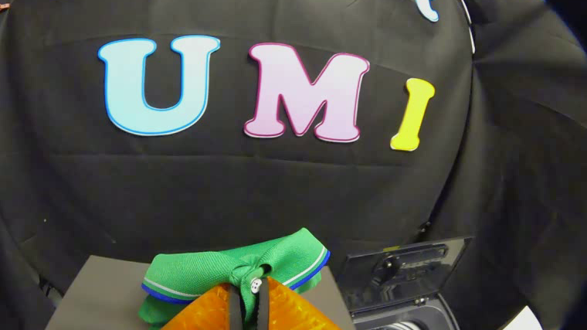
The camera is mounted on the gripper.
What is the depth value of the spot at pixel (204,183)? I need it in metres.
Depth: 0.712 m.
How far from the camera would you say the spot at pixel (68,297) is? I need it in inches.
About 7.1 in.
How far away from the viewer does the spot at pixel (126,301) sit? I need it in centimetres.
22.0 cm or so.
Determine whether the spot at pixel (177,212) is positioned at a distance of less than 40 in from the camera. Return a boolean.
True
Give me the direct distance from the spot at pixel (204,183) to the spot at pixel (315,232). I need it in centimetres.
It comes to 44.8 cm.
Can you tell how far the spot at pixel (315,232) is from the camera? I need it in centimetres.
It's 89.4 cm away.
